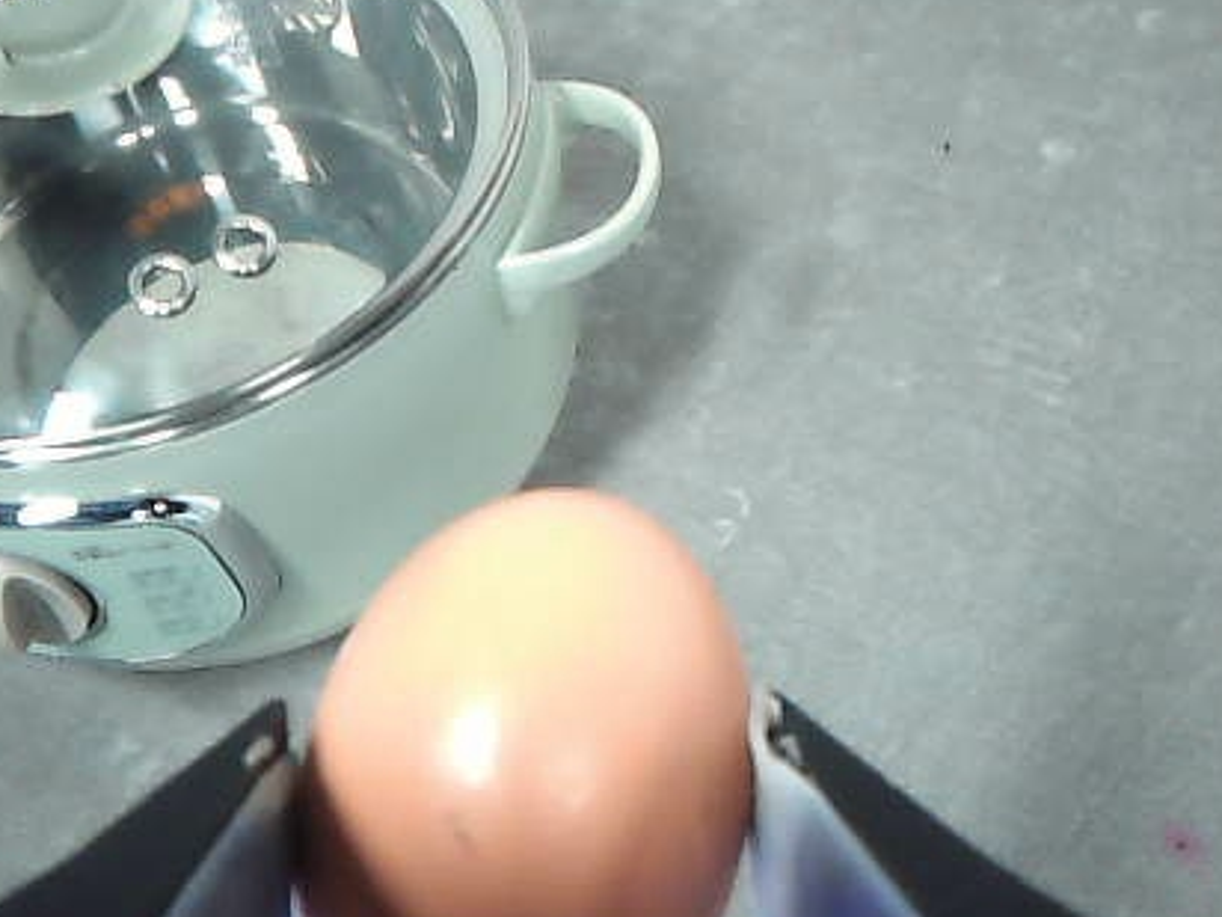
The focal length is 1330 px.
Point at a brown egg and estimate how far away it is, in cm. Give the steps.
Location: (532, 770)
Opposite edges: (306, 787), (748, 787)
Size in pixels = 748 - 306 = 442 px
Real size ≈ 3.9 cm
Depth = focal length * real size / size in pixels = 1330 * 3.9 / 442 = 11.7 cm
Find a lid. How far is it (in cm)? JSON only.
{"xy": [75, 182], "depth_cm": 47.8}
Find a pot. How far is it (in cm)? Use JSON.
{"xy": [140, 274], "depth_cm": 49.2}
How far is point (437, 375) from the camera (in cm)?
35.3
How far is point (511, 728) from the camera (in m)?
0.108
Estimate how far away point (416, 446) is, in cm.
36.5
